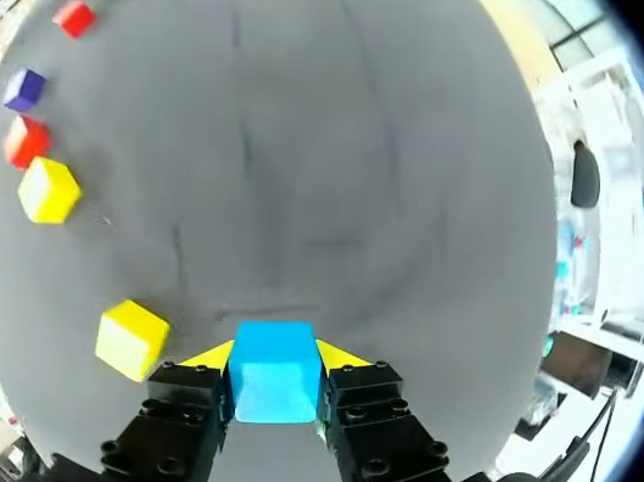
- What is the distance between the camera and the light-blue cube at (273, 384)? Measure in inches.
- 2.8 inches
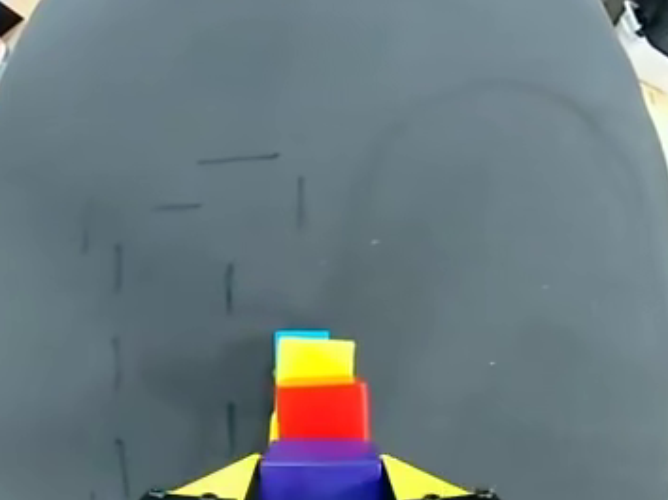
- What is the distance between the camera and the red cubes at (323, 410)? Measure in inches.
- 4.7 inches
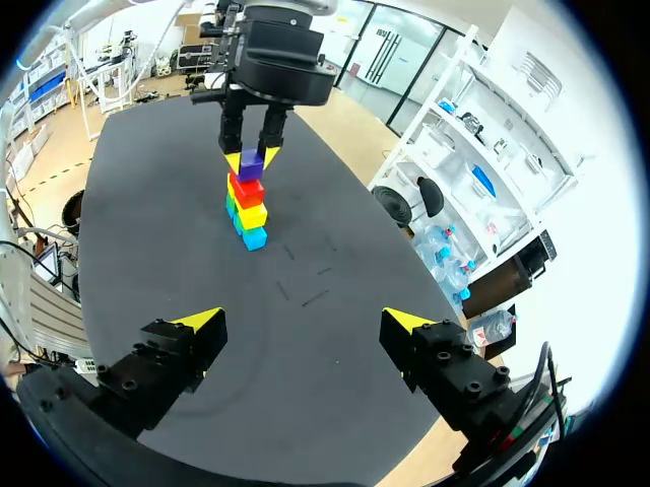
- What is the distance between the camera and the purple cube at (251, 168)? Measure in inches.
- 9.7 inches
